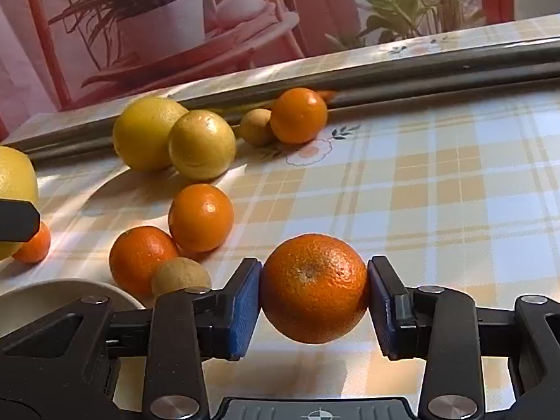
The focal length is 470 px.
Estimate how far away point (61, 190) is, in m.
0.36
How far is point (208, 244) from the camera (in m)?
0.23
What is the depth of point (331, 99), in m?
0.33
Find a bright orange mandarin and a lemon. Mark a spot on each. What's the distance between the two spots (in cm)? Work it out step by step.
Bright orange mandarin: at (313, 283), depth ≈ 12.2 cm
Lemon: at (141, 131), depth ≈ 31.3 cm
Offset in the image plane ≈ 13.1 cm
Depth offset = 31.3 − 12.2 = 19.1 cm
Distance = √(offset in the image plane² + depth offset²) = √(13.1² + 19.1²) = 23.2 cm
